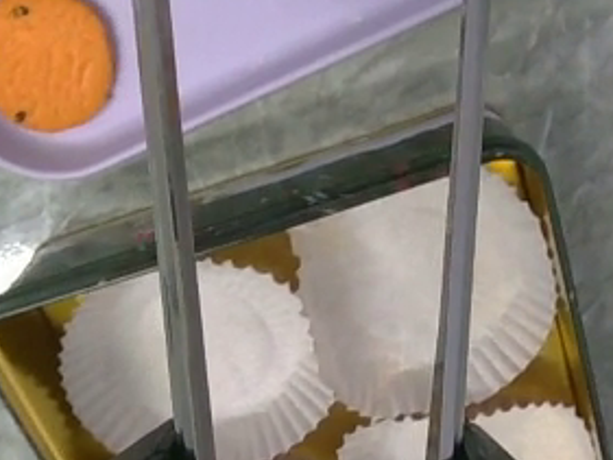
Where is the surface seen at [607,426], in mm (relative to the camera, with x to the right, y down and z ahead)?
(115, 74, 315)

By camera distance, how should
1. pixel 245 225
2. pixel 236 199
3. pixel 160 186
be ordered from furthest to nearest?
pixel 236 199 → pixel 245 225 → pixel 160 186

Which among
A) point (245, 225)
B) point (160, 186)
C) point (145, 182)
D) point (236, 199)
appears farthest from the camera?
point (145, 182)

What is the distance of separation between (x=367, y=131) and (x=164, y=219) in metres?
0.154

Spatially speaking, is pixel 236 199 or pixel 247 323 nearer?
pixel 236 199

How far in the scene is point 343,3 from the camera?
0.858ft

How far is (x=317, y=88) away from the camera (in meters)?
0.275

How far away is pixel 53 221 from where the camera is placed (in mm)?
294

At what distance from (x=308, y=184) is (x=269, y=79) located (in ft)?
0.123

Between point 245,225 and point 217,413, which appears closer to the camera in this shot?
point 245,225

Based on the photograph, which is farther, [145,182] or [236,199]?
[145,182]

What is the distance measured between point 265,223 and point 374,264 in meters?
0.059

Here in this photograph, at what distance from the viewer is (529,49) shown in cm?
26.8

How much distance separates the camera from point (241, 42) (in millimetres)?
267

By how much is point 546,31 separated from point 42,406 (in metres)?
0.195

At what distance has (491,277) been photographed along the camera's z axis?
287mm

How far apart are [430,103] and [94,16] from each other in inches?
4.09

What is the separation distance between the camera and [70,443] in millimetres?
281

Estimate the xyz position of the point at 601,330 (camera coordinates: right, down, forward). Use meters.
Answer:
(0.106, 0.036, 0.301)

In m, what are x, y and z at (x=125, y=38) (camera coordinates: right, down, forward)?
(-0.054, -0.056, 0.267)

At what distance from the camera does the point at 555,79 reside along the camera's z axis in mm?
271

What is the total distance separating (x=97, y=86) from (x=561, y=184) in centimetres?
15.0

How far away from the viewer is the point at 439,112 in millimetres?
273
